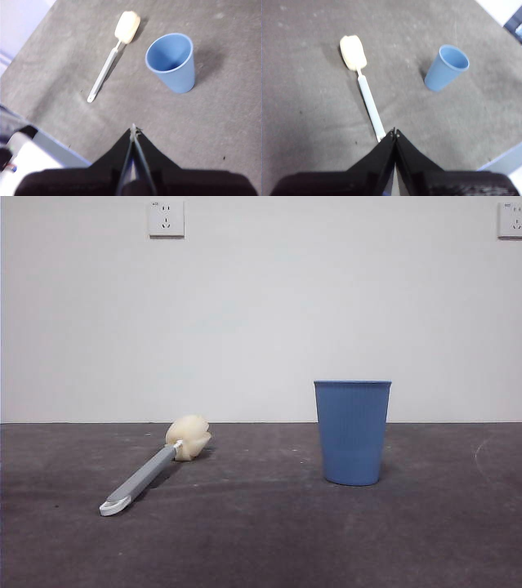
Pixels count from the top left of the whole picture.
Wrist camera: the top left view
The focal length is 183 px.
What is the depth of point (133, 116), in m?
0.418
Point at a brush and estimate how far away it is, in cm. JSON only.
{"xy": [112, 57], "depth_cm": 50.8}
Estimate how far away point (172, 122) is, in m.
0.373
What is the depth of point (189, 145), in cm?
34.1
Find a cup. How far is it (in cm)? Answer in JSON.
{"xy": [172, 61], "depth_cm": 38.5}
